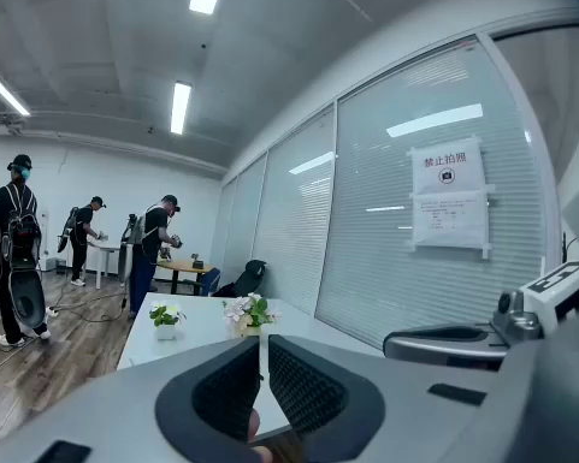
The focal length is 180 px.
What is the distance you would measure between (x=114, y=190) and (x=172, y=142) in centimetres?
156.3

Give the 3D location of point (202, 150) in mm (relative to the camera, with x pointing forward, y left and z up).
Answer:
(3561, 1833, 1809)

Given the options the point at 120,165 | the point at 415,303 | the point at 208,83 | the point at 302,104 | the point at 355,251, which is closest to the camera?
the point at 415,303

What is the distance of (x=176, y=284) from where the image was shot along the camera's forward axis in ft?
6.996

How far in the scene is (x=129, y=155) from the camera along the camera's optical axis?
9.346ft

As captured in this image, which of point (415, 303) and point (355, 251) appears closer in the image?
point (415, 303)

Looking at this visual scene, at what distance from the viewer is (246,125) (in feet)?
10.783

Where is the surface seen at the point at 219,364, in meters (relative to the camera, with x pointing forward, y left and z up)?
(0.060, 0.027, -0.055)

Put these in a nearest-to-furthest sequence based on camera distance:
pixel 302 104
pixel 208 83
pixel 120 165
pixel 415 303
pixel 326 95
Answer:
1. pixel 415 303
2. pixel 326 95
3. pixel 302 104
4. pixel 208 83
5. pixel 120 165

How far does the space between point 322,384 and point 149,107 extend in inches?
168.82

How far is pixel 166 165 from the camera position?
3.345m

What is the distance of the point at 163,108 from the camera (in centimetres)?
256.7

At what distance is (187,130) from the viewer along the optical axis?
10.075 feet

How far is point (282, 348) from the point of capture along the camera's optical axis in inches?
3.51

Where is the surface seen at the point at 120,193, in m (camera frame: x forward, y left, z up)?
(2.736, 3.332, 0.872)

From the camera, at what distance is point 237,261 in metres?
2.393

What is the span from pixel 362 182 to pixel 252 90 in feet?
8.657

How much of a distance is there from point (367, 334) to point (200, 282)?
192.1cm

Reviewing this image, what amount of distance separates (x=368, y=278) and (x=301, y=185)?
3.134ft

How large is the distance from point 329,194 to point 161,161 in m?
3.844

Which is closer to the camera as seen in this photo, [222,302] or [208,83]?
[222,302]

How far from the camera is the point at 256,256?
1.958m
